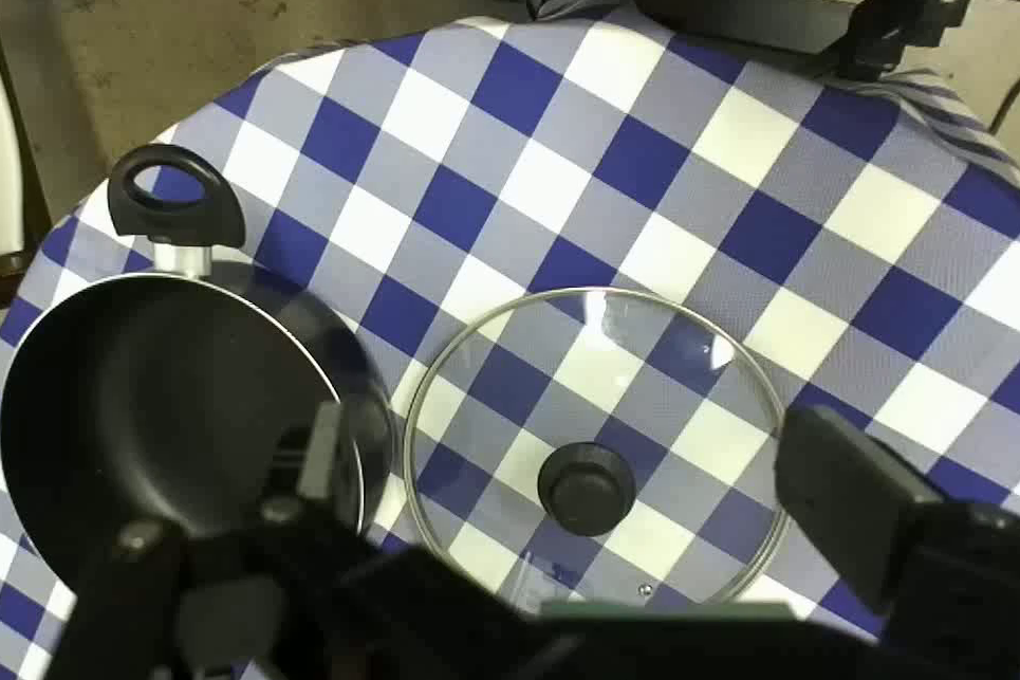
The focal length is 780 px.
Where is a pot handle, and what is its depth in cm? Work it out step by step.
Pixel: (202, 222)
Endpoints: (118, 161), (219, 245)
Size in the image = sqrt((219 - 118)^2 + (245 - 161)^2) = 131 px
Actual size ≈ 7.6 cm
Depth = focal length * actual size / size in the image = 780 * 7.6 / 131 = 45.3 cm
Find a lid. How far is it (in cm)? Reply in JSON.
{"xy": [597, 409], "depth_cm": 50.5}
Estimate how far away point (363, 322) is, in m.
0.533
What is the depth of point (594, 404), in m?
0.505
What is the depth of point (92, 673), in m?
0.084
